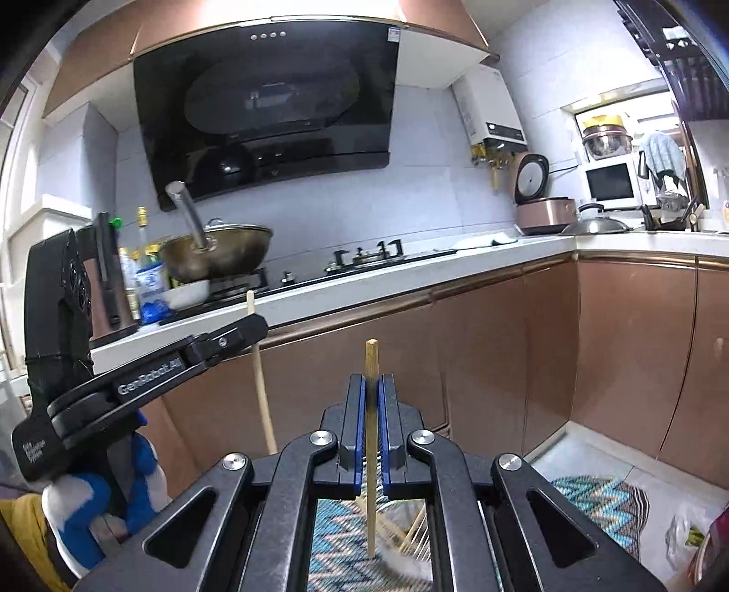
The picture puts the surface at column 228, row 93 at a depth of 53 cm.
In camera coordinates, the surface at column 483, row 482 has a depth of 6 cm.
The camera is separated from the surface at column 349, row 122 by 82 cm.
The range from the camera to the surface at column 551, row 154 is 111 cm.
